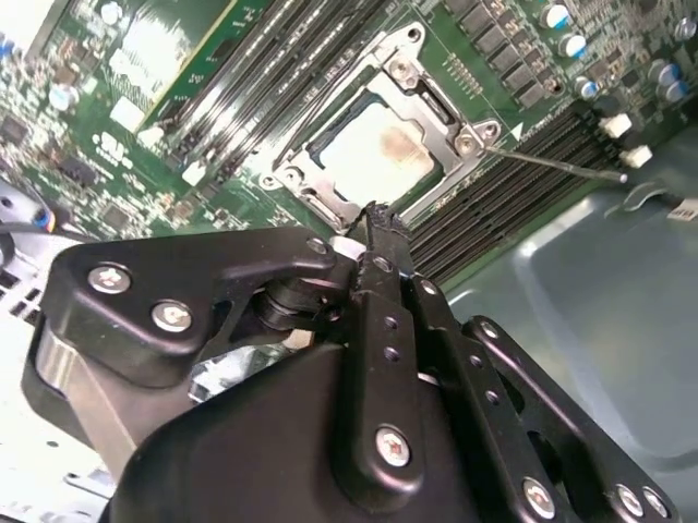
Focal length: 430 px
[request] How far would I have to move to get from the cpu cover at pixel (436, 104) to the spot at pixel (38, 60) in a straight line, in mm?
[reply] ~174 mm
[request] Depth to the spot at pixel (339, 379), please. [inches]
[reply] ~3.1 in
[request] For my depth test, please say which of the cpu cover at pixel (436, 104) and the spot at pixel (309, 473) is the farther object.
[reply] The cpu cover at pixel (436, 104)
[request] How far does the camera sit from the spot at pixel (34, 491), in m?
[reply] ~0.226 m
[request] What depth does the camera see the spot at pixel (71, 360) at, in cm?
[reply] ~6.7 cm
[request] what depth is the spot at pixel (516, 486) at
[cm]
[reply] ~6.4 cm
